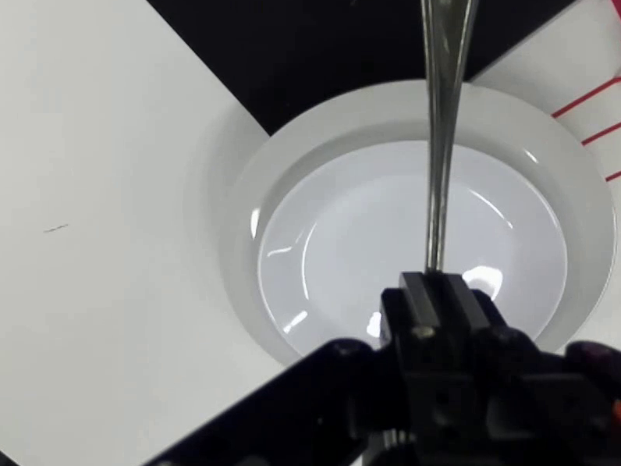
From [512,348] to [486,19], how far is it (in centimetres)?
21.5

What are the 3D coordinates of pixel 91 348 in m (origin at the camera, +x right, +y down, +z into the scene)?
(-0.165, 0.088, 0.437)

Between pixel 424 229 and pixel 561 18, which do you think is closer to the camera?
pixel 561 18

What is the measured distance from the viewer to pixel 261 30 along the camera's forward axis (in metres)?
0.301

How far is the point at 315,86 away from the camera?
31.3cm

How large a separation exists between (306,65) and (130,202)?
0.144 m

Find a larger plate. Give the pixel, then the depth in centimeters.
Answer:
[516,131], 29.2 centimeters

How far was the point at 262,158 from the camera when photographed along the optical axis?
314 mm

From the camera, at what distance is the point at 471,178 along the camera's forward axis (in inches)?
12.27

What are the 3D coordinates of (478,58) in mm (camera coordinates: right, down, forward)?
(87, -91, 294)

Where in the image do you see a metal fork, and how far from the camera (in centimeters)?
(446, 104), 16.1 centimeters

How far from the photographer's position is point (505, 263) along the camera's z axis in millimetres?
342

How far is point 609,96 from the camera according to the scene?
0.299 metres

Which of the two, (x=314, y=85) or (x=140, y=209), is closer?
(x=314, y=85)

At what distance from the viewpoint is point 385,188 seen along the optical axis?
321 millimetres

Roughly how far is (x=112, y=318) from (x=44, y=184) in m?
0.108

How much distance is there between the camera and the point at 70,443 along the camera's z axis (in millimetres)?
500

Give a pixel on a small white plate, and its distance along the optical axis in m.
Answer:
[345, 236], 0.344 m

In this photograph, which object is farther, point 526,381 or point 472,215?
point 472,215

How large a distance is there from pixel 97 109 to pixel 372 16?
0.541 ft
